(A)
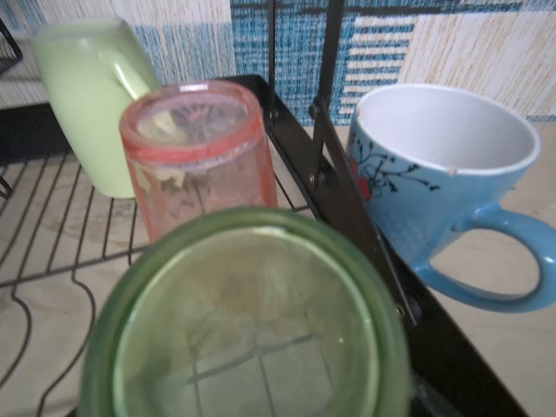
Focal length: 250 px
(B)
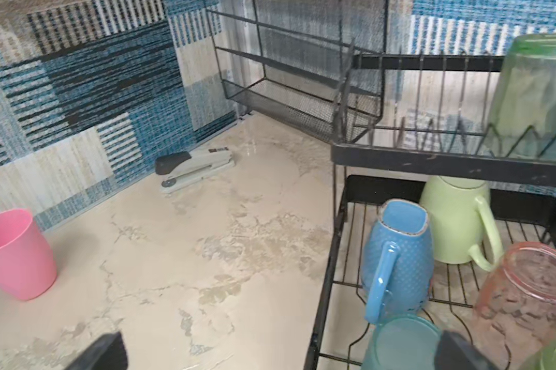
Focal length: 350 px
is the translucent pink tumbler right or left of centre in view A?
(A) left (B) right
(A)
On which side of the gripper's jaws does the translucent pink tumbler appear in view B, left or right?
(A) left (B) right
(B)
